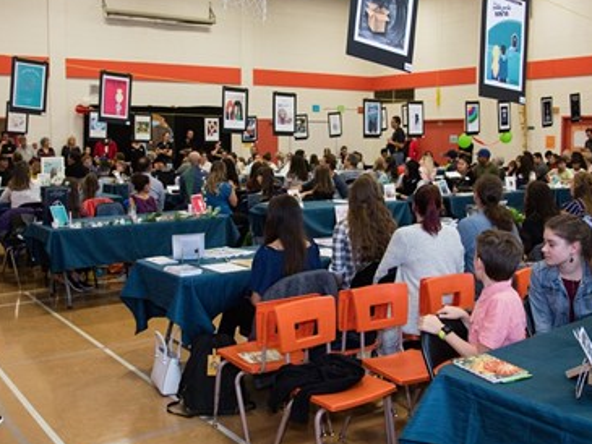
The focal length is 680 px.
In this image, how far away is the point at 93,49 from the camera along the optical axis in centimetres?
1685

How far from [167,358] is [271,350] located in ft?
3.19

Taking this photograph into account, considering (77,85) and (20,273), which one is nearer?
(20,273)

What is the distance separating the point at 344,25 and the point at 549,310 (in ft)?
64.7

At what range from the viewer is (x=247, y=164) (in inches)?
616

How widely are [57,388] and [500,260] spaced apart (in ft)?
9.87

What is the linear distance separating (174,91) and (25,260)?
10126mm

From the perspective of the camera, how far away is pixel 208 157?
1513cm

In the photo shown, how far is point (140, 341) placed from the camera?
5434mm

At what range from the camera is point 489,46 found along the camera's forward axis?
5.22 metres

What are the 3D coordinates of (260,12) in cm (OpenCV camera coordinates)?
(-103, -606, 1952)

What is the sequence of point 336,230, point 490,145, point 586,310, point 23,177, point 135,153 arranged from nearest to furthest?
point 586,310, point 336,230, point 23,177, point 135,153, point 490,145

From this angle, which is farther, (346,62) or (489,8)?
(346,62)

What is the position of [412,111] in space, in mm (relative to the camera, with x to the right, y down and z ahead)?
(2787, -2656, 16261)

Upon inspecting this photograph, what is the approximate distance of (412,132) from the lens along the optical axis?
1643 cm

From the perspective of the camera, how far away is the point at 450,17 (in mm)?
19549

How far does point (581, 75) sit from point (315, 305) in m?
15.5

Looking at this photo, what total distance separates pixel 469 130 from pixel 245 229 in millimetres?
10391

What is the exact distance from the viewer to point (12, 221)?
24.9ft

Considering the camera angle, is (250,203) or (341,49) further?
(341,49)

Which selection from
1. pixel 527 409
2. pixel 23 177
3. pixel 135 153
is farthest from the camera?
pixel 135 153

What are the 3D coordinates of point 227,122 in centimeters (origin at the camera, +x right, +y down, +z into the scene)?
(-108, -158, 1074)

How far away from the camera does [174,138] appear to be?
719 inches
